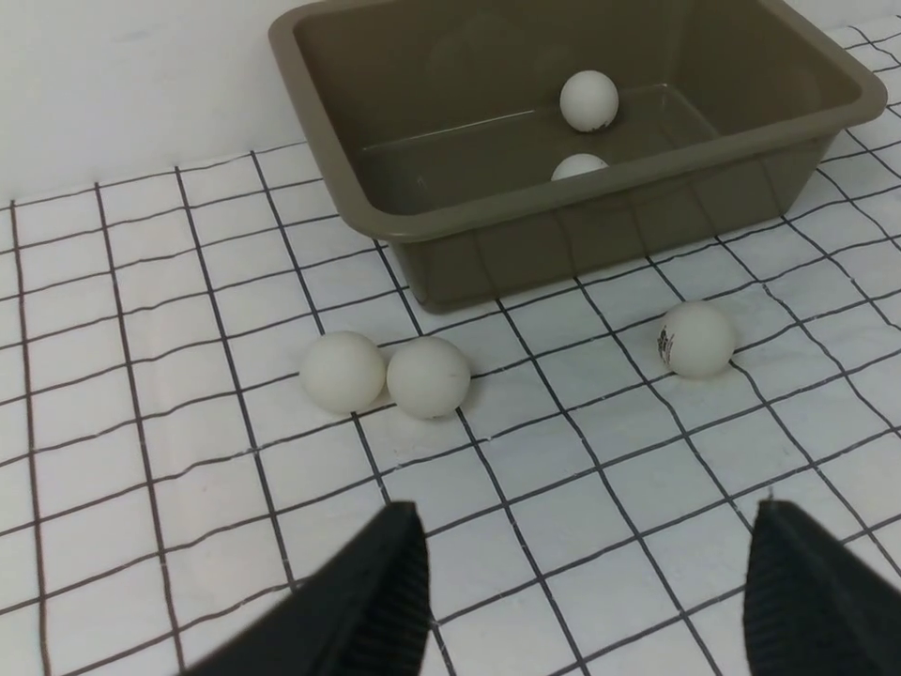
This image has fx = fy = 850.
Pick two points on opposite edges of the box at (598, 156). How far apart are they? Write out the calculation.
Actual size ≈ 27.9 cm
Opposite edges: (314, 156), (822, 156)
Apparent size = 822 - 314 = 508 px
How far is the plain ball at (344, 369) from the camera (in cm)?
42.0
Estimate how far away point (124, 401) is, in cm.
42.8
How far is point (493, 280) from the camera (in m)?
0.461
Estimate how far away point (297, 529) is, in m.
0.382
